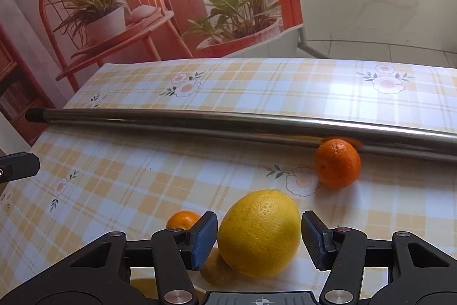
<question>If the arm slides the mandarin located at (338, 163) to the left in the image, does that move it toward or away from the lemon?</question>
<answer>toward</answer>
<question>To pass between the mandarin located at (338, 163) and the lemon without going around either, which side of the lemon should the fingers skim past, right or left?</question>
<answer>right</answer>
